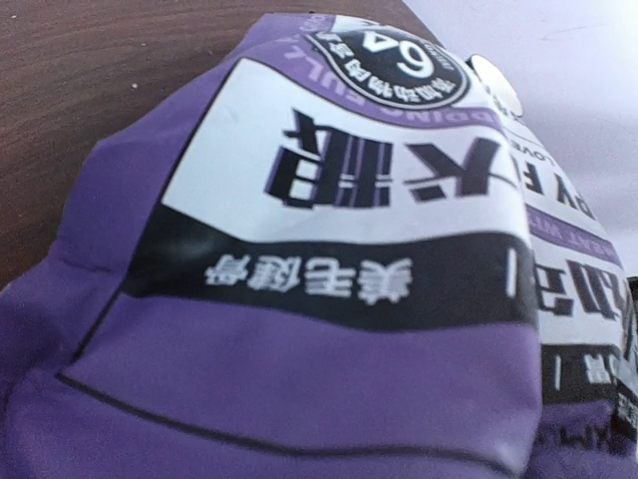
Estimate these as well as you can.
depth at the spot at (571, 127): 45.0 centimeters.
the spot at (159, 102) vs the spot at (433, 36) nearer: The spot at (159, 102).
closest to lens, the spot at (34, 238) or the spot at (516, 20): The spot at (34, 238).
